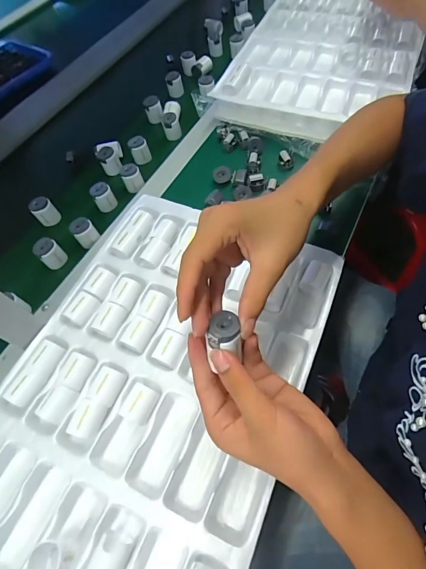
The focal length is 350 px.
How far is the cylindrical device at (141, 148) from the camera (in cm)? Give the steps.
Endpoints: (133, 136), (145, 164)
True size: about 5.2 cm
Apparent size = sqrt((145 - 133)^2 + (164 - 136)^2) = 30 px
Depth = focal length * true size / apparent size = 350 * 5.2 / 30 = 60.7 cm
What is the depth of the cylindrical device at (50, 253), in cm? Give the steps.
Endpoints: (37, 240), (63, 266)
True size: about 5.2 cm
Apparent size = sqrt((63 - 37)^2 + (266 - 240)^2) = 37 px
Depth = focal length * true size / apparent size = 350 * 5.2 / 37 = 49.2 cm
